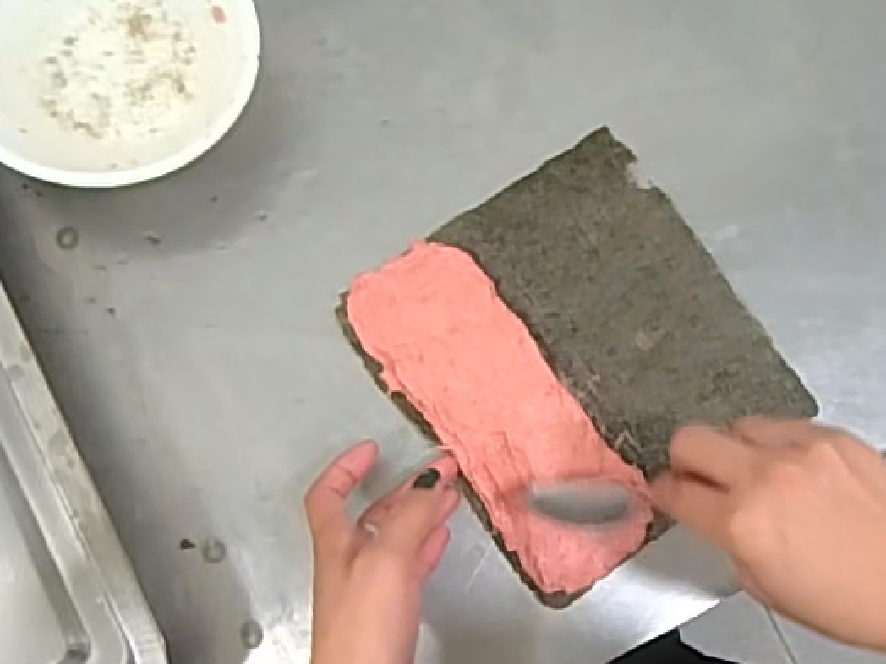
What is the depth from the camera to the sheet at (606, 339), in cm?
49.3
